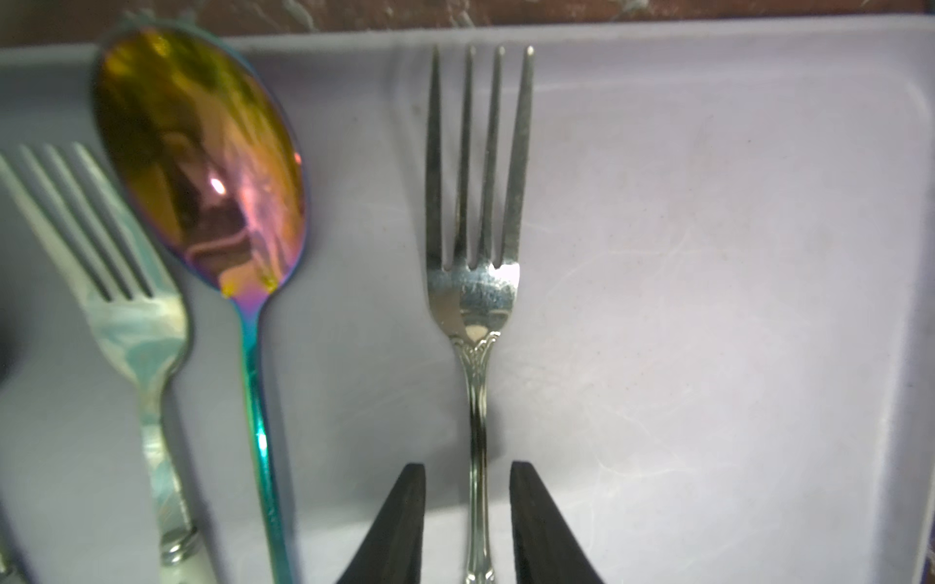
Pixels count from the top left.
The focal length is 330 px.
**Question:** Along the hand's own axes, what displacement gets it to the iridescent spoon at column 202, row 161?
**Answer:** The fingertips need to go 5.4 cm to the left, 8.0 cm up and 0.9 cm forward.

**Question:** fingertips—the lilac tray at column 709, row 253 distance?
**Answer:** Something like 10.0 cm.

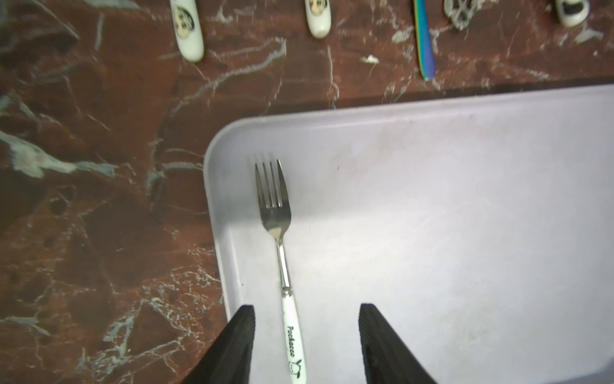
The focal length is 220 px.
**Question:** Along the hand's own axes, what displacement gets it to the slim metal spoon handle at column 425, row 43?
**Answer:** The fingertips need to go 8.9 cm to the right, 10.8 cm up and 12.7 cm forward.

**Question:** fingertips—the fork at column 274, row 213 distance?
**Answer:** Something like 8.1 cm.

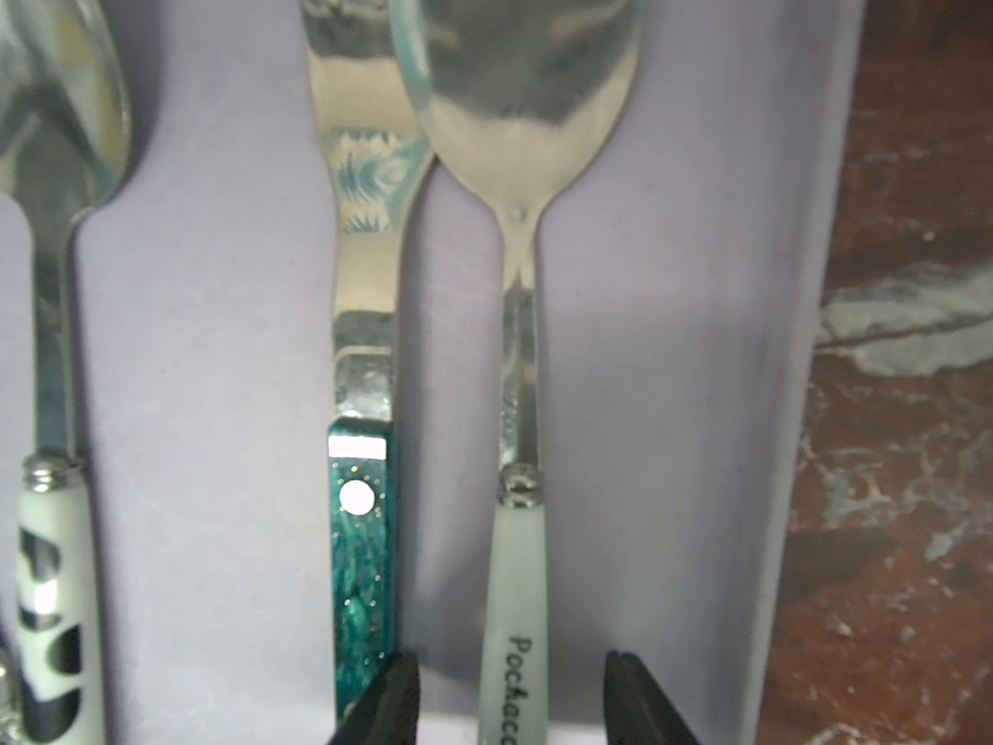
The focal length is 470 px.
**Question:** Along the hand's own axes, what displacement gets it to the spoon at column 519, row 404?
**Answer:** The fingertips need to go 0.1 cm to the right, 4.9 cm up and 1.7 cm forward.

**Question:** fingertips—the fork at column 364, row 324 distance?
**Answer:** Something like 7.1 cm.

